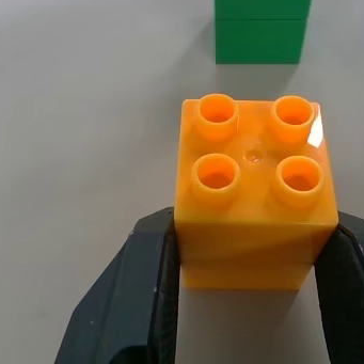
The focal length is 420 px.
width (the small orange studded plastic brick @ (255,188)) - 3.2cm
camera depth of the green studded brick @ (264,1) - 13.5cm
